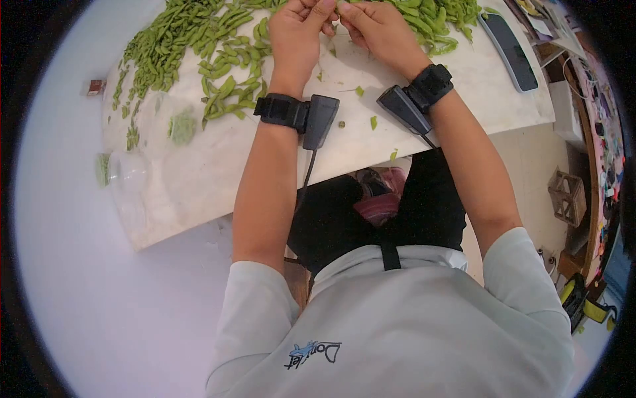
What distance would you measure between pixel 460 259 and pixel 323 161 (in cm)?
35.6

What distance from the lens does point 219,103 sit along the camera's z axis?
261mm

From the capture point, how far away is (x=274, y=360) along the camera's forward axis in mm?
168

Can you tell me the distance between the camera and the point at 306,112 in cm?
22.3

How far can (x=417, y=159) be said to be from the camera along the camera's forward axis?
19.04 inches

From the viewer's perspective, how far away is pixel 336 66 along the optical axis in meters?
0.23

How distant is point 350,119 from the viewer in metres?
0.25

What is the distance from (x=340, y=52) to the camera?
0.22 meters

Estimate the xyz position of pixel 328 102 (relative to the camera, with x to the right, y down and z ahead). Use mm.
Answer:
(2, -125, 218)

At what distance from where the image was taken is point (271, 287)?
22.5 cm

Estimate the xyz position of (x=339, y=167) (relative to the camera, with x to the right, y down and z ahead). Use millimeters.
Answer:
(19, -57, 278)

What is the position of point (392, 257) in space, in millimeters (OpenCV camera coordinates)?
(127, 95, 372)

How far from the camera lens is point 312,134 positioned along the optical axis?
23.5cm
